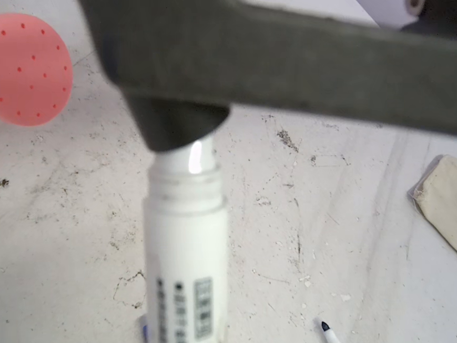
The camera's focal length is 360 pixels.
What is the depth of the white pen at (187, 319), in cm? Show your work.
Actual size ≈ 1.2 cm
Edges: (147, 320), (226, 319)
Apparent size = sqrt((226 - 147)^2 + (320 - 319)^2) = 79 px
Depth = focal length * actual size / apparent size = 360 * 1.2 / 79 = 5.5 cm
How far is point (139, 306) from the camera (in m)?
0.229
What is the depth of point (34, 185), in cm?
24.4
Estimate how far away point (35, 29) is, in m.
0.146
